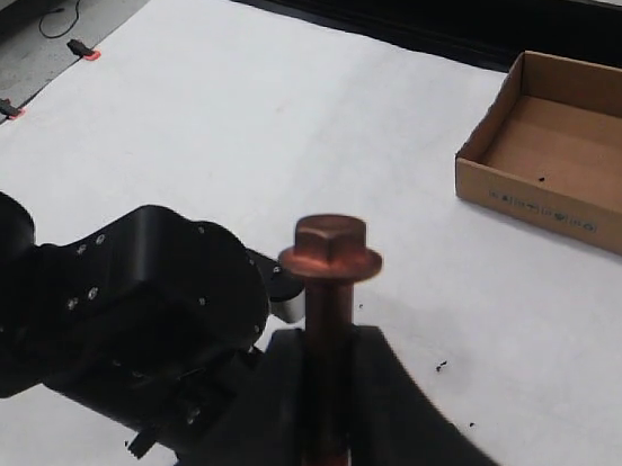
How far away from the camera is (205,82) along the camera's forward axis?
65.7cm

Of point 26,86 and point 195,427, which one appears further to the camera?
point 26,86

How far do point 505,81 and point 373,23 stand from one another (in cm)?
24.7

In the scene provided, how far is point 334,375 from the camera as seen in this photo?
10.0 centimetres

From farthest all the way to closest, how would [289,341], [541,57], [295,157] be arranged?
[295,157] > [541,57] > [289,341]

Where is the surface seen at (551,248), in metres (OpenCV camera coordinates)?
(0.194, 0.012, 0.445)

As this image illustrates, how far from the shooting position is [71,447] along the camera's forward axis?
0.443 metres

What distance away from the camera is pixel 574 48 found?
56.0 centimetres

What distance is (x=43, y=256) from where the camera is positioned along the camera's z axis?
0.799 ft

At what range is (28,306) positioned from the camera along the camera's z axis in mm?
230

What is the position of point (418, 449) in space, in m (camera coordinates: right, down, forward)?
(0.013, 0.027, 0.071)

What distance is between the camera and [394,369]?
0.303 ft

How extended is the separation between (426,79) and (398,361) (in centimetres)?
53.2

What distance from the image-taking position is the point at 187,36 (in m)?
0.718

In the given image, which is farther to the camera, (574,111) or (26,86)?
(26,86)

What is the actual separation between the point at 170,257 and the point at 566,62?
0.426 meters

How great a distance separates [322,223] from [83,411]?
429 millimetres
